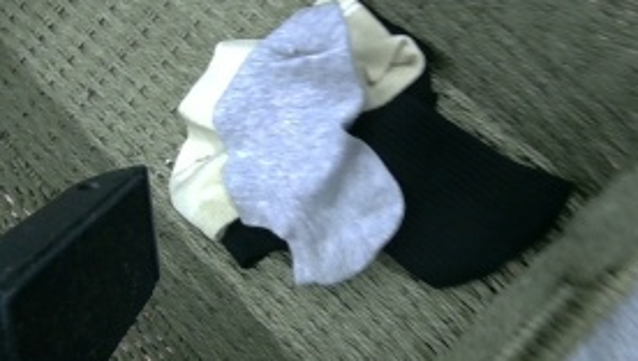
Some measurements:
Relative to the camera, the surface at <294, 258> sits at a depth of 25 cm.
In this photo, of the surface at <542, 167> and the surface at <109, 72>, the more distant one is the surface at <109, 72>.
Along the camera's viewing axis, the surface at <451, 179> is 23 cm out.
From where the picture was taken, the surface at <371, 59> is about 24 cm away.
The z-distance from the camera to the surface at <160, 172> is 30 cm.
